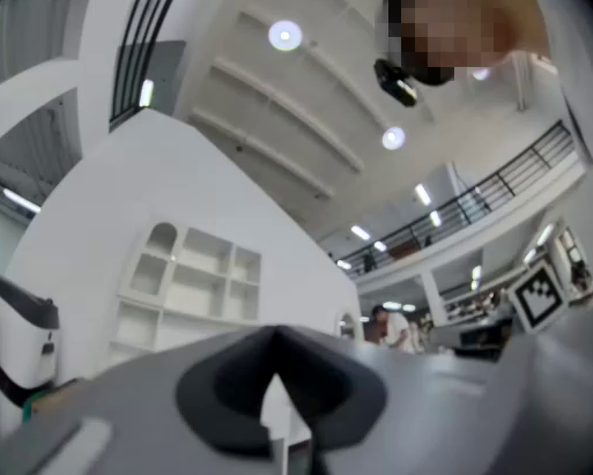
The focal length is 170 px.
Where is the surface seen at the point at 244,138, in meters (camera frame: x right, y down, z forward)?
(-1.411, -2.850, 4.424)

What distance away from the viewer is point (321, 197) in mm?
6579

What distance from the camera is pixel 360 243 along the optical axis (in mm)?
7989

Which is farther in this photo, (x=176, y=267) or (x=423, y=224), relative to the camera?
(x=423, y=224)

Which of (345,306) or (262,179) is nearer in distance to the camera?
(345,306)

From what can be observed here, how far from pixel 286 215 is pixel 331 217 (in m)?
4.740

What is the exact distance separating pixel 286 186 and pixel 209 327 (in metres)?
5.509

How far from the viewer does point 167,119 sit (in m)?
1.696

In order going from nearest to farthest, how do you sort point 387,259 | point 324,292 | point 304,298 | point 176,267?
point 176,267, point 304,298, point 324,292, point 387,259

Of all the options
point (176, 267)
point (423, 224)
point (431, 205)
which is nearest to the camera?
point (176, 267)

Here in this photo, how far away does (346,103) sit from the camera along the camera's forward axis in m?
4.088

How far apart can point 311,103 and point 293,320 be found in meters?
5.098

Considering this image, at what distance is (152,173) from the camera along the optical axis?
127.5cm

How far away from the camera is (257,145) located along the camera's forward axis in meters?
4.662

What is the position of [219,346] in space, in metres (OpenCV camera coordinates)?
(-0.042, 0.061, 0.081)

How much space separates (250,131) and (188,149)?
3346 millimetres

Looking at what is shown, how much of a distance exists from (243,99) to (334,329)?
5.382 metres

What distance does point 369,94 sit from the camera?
12.168 ft

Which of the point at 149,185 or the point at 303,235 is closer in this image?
the point at 149,185

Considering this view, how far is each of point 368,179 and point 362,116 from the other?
2.158 metres

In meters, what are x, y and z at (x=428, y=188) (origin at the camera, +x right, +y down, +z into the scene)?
(4.997, -1.813, 5.806)

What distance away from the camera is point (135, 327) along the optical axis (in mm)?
772

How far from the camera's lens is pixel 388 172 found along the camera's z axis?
5463mm
